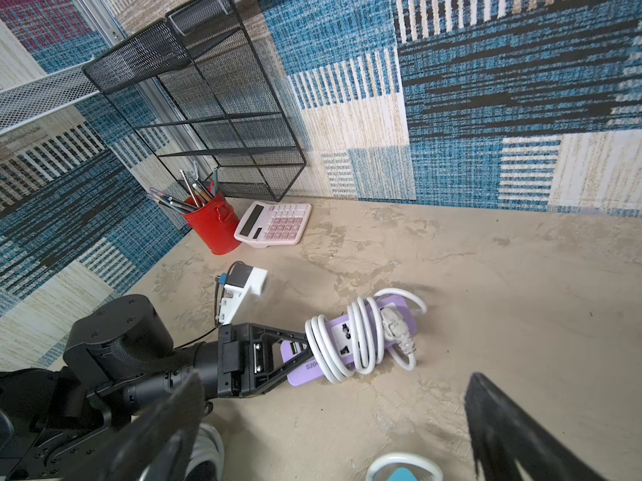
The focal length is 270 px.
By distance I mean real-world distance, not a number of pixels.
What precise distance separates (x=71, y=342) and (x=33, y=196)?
53.6 cm

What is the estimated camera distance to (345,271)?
0.47 metres

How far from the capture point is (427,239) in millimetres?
445

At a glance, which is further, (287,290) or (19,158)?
(19,158)

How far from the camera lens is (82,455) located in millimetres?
255

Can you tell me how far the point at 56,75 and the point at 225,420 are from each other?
0.70 m

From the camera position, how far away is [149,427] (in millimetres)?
73

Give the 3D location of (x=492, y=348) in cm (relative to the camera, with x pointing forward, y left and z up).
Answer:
(30.1, -19.8, -11.6)

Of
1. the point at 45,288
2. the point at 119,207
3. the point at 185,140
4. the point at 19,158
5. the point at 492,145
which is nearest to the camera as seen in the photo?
the point at 492,145

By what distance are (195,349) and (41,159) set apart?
59.0 centimetres

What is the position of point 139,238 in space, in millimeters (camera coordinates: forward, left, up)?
(752, 483, 6)

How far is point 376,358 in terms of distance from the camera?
29.5cm

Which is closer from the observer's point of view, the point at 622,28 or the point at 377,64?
the point at 622,28

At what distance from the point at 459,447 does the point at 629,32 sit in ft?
1.42

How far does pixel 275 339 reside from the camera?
12.04 inches

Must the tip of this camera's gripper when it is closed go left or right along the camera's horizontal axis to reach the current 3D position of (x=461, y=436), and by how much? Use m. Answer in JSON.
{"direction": "right", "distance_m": 0.133}

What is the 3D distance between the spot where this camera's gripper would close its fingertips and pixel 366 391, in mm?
259

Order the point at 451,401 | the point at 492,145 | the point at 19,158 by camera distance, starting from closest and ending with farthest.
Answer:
the point at 451,401 → the point at 492,145 → the point at 19,158

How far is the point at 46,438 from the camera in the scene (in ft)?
0.80

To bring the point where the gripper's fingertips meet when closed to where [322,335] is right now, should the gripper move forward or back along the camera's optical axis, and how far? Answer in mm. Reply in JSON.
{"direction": "forward", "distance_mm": 197}

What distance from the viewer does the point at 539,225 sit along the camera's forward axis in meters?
0.38

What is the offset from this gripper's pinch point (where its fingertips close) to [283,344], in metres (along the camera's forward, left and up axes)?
(0.209, 0.046, -0.058)

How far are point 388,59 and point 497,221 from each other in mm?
290

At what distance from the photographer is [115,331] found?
9.90 inches

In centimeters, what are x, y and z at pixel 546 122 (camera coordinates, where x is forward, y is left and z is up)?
(34.6, -30.4, 14.8)

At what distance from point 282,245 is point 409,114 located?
337 mm

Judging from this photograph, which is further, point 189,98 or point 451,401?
point 189,98
